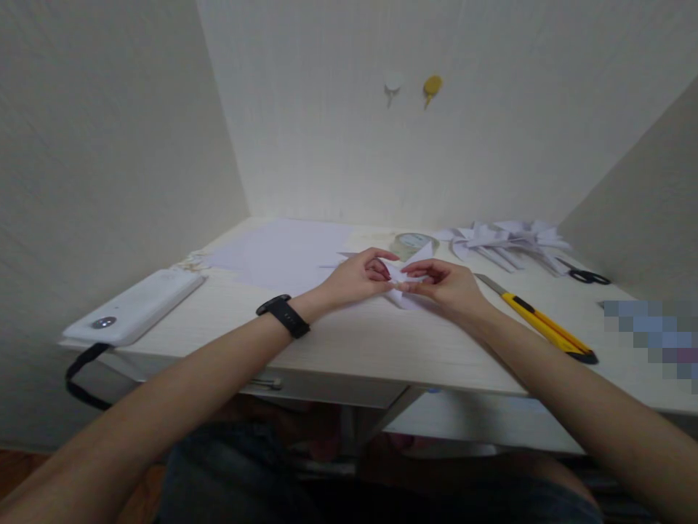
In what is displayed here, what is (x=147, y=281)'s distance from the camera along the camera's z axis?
0.313 m

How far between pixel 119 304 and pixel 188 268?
0.122 meters

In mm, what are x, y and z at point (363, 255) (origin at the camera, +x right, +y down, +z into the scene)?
(20, -12, 305)

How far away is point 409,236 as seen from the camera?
499 mm

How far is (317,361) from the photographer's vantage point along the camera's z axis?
27.5 centimetres

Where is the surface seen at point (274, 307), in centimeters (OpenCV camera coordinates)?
(-8.1, 6.7, 24.9)

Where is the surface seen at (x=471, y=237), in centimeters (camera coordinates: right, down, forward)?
(28.0, -7.4, 52.9)

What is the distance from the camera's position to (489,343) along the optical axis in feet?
0.888

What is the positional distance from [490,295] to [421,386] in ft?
0.767

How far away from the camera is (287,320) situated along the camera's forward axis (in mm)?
244

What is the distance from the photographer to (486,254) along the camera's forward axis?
0.508 meters

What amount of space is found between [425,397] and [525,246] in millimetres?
489

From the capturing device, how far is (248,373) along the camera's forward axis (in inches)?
8.68

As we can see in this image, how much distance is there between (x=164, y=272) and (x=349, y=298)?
0.282 metres

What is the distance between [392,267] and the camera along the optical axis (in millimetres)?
334

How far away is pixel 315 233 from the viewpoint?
583 mm

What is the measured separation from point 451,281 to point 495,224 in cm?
36.1
